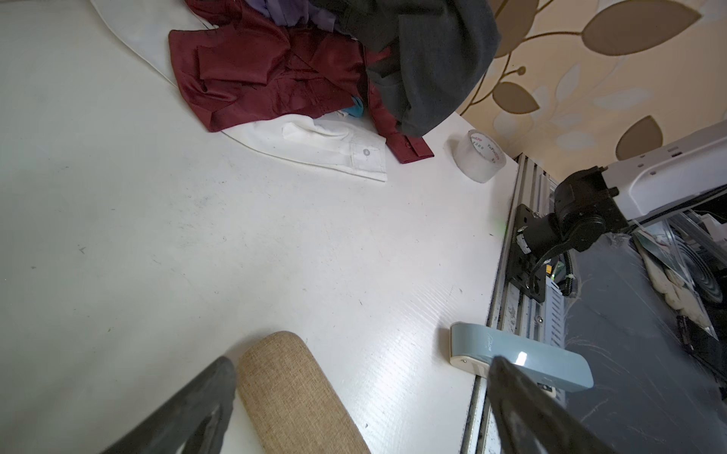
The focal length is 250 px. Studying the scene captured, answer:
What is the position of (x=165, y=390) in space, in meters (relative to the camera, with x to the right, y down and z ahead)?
(-0.154, 0.120, 0.197)

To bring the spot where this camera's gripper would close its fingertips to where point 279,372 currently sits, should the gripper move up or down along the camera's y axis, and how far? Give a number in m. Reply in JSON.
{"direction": "down", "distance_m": 0.058}

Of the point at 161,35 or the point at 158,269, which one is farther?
the point at 161,35

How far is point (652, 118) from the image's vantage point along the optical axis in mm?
521

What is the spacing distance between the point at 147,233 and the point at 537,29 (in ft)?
2.46

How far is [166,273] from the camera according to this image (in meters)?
0.23

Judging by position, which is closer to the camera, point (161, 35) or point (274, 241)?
point (274, 241)

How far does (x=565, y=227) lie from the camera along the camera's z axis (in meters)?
0.38

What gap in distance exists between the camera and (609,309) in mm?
475

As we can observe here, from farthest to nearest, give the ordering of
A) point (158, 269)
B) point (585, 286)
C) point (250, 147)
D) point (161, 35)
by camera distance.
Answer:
1. point (585, 286)
2. point (161, 35)
3. point (250, 147)
4. point (158, 269)

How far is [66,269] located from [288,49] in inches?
14.99

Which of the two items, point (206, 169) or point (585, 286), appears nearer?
point (206, 169)

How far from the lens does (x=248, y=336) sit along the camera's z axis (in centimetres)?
23.6

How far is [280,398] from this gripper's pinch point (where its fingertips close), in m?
0.14

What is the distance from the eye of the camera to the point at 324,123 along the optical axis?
1.343 ft

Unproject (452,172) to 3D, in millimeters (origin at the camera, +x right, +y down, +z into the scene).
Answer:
(175, -97, 496)

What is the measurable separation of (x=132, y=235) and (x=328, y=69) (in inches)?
14.46

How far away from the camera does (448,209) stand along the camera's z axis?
1.434ft

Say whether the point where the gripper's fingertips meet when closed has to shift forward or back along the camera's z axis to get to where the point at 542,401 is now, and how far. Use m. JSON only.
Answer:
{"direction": "back", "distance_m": 0.024}

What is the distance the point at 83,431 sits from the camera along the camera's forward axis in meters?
0.17

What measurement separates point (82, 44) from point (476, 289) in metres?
0.60

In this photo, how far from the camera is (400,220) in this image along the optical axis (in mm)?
382

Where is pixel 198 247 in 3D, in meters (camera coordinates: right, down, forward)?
(-0.166, 0.021, 0.255)

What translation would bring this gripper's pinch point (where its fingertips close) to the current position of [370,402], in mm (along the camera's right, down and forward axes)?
(8, 111, 154)

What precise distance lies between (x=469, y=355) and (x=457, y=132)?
1.515 ft

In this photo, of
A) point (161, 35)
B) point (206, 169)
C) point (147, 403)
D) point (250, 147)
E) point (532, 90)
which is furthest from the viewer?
point (532, 90)

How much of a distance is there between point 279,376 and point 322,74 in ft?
1.40
